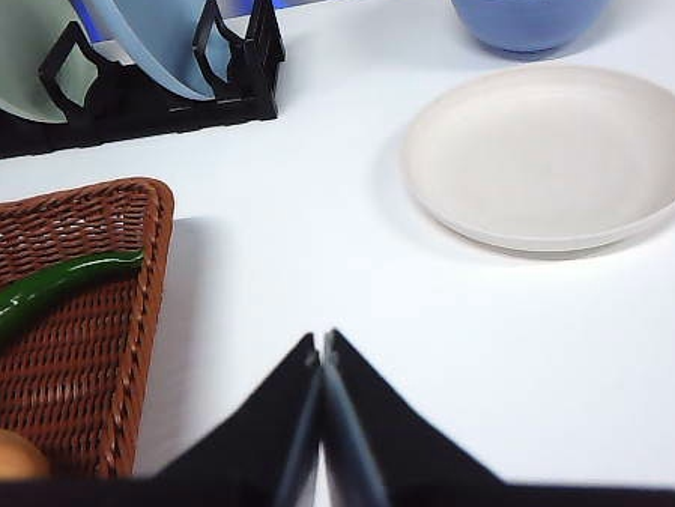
Question: The dark-green cucumber near (12, 309) or the cream plate near (552, 154): which one is nearer the camera? Answer in JSON.
Answer: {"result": "dark-green cucumber"}

Question: Check: pixel (74, 409) nearer than 0.2 m to camera? Answer in JSON.
Answer: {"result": false}

Question: Of the two, pixel (154, 402) and pixel (202, 255), which is closest to the camera? Answer in JSON.
Answer: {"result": "pixel (154, 402)"}

Question: what depth is pixel (179, 265) at
(Unit: m) No need to be exact. Answer in JSON.
Answer: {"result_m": 0.49}

Question: Could you estimate how far pixel (367, 205) is from the camera, in m? No need to be exact. Answer in JSON.
Answer: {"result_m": 0.50}

Question: What's the depth of pixel (80, 337) in this frame, in m? No need to be exact. Answer in JSON.
Answer: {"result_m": 0.43}

Question: From this vantage point, how far off is pixel (35, 208), in m? No need to be exact. Answer in JSON.
Answer: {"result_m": 0.45}

